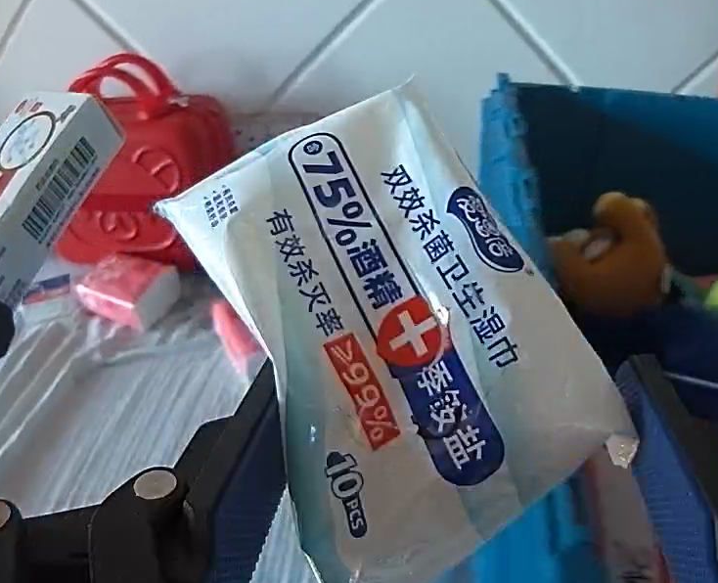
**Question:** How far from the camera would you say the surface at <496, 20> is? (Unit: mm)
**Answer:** 759

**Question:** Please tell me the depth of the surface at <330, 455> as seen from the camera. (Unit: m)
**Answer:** 0.104

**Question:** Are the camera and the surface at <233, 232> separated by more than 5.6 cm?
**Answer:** Yes

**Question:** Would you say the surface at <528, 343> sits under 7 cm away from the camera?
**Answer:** No

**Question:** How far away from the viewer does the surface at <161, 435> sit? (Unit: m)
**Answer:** 0.600

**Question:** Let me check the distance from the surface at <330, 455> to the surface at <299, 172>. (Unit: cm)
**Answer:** 5.7

